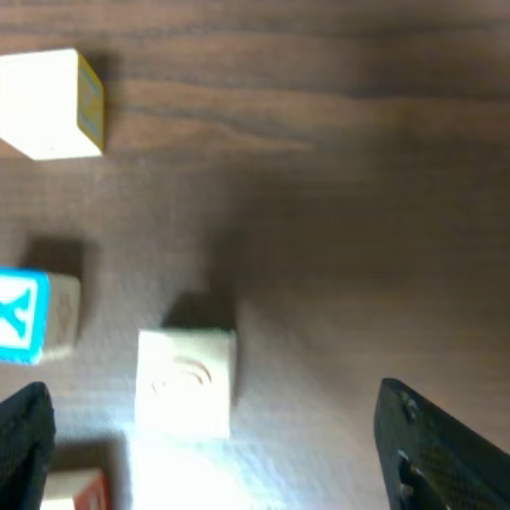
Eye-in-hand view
Q: Pick whichever of the snail-picture block near (186, 356) and the cyan-marked block near (21, 302) is closer to the fingertips.
A: The snail-picture block.
